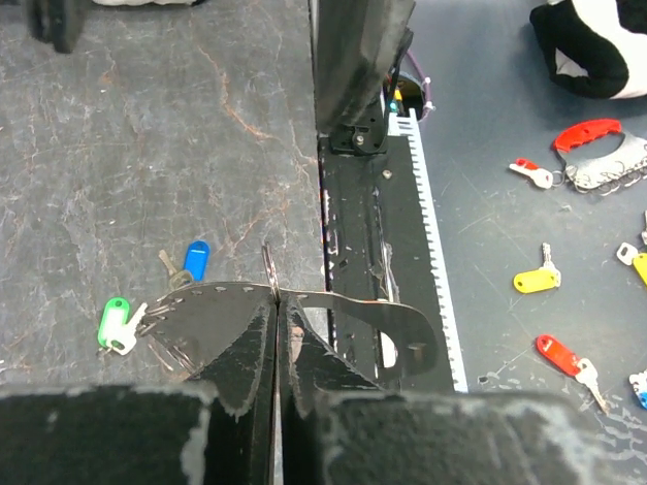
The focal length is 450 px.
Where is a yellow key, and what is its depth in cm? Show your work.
Position in the image: (536, 281)
Opposite edges: (514, 286), (556, 276)
Apparent size = sqrt((556 - 514)**2 + (286 - 276)**2) = 43 px
Physical size ~ 4.8 cm
Depth = focal length * physical size / apparent size = 450 * 4.8 / 43 = 50.2 cm
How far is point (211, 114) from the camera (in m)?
0.549
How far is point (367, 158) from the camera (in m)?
0.539
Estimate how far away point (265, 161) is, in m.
0.524
